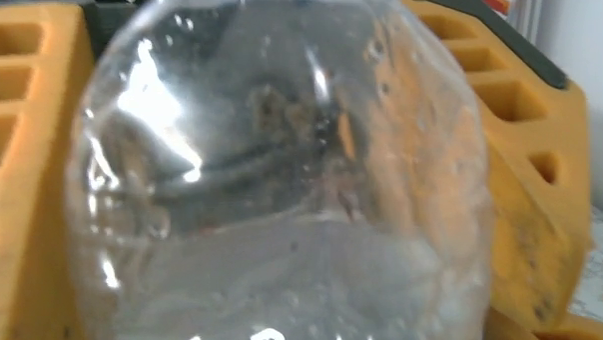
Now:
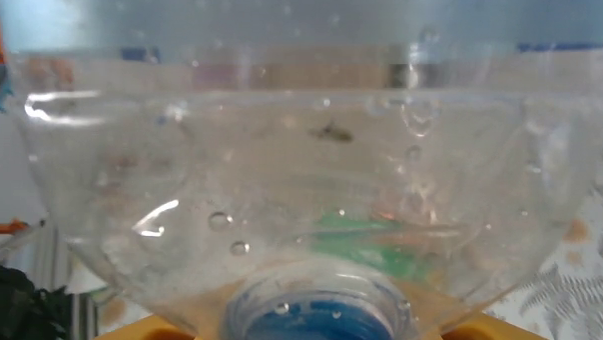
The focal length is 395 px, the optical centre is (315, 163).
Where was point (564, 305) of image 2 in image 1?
out of view
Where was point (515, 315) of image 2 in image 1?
out of view
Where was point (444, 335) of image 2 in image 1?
on the gripper
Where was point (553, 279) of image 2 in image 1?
out of view
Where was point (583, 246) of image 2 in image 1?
out of view
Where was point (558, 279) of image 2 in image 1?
out of view
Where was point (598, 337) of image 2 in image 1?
out of view
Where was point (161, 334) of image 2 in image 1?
on the gripper
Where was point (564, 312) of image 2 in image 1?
out of view
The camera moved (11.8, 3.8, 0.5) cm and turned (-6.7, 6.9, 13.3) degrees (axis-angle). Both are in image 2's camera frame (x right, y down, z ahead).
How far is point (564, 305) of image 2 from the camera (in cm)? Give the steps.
Match in image 1: out of view, so can't triangulate
Estimated depth ≈ 40.4 cm
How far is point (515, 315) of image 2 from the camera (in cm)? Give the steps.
Match in image 1: out of view, so can't triangulate
Estimated depth ≈ 40.9 cm
